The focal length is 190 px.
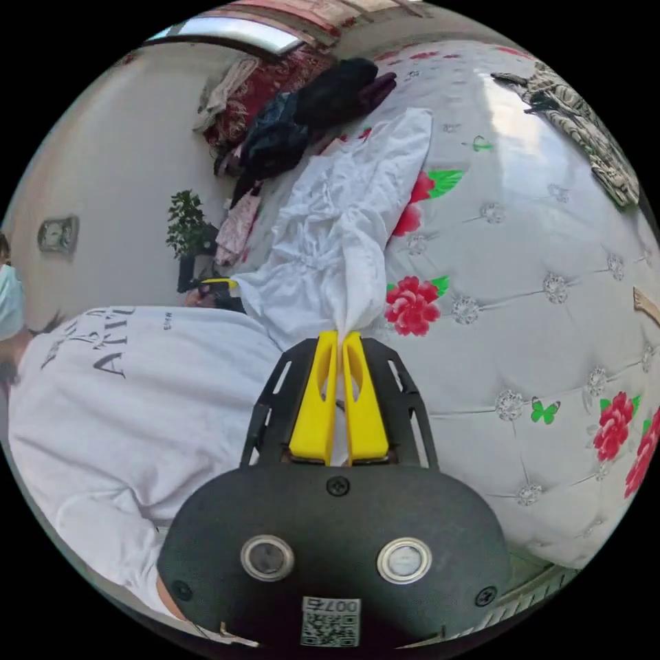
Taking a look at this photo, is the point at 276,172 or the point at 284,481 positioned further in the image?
the point at 276,172

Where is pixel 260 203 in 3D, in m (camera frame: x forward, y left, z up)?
(0.919, 0.411, 0.779)

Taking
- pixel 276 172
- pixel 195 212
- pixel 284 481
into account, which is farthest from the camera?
pixel 195 212

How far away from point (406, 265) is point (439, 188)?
17.1cm

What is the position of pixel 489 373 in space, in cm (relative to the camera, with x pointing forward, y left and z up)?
(20.6, -21.5, -4.9)

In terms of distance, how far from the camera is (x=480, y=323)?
22.1cm

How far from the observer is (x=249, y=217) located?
91.7cm

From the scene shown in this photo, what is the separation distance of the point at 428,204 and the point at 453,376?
0.984 ft

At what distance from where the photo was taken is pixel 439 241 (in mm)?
264

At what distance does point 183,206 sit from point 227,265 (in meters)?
0.614

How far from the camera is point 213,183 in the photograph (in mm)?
1265

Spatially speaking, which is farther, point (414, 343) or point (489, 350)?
point (414, 343)

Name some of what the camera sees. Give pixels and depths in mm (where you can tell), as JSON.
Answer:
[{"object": "potted plant", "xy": [187, 220], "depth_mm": 1028}, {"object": "patterned garment", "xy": [584, 138]}, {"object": "white skirt", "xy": [337, 227]}]

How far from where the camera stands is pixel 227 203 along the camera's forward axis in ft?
4.525

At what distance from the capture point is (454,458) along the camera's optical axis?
214 mm

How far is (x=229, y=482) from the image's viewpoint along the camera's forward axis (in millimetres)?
43

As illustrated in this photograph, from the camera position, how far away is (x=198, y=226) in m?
1.061

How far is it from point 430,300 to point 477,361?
11.6 centimetres
